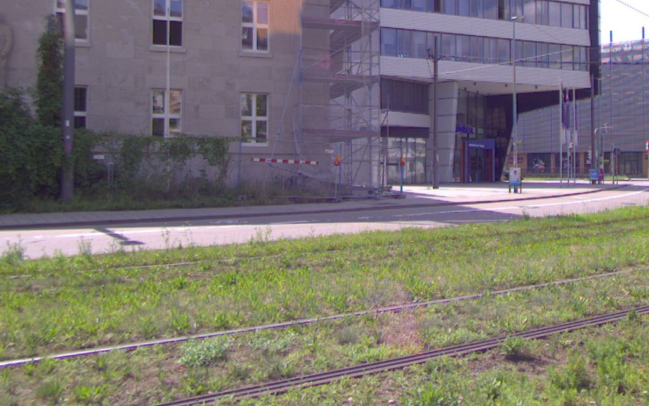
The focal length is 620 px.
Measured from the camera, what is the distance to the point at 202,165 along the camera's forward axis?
2333 cm

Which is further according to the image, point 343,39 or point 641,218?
point 343,39

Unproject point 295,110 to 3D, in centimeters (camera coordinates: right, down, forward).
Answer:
(-107, -332, 2295)

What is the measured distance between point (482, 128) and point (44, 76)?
48.7m

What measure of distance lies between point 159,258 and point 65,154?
9.71 m

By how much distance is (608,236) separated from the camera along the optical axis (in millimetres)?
11930

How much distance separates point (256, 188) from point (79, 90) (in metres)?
9.93

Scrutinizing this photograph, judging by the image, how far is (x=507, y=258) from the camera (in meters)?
9.05

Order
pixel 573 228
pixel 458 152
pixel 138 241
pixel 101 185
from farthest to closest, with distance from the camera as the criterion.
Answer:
pixel 458 152
pixel 101 185
pixel 573 228
pixel 138 241

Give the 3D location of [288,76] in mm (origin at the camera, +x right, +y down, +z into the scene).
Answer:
(-1396, -4761, 24027)

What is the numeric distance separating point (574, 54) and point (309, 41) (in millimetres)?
39392

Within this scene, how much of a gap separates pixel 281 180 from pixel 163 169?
5.70 meters

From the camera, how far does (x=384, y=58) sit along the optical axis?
4769cm

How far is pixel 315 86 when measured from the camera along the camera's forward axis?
24347 mm

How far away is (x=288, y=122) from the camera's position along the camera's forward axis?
24.1 m

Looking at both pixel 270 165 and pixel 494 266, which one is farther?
pixel 270 165

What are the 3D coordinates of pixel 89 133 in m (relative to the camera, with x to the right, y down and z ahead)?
(-6.76, -1.95, 18.13)

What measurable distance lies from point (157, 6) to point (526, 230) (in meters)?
16.2

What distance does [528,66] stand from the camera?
52.1 meters

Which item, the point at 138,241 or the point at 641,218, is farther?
the point at 641,218

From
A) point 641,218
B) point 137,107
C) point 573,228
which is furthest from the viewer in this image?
point 137,107

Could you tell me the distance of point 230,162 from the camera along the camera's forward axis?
77.4 feet

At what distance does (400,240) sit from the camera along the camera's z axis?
38.0ft
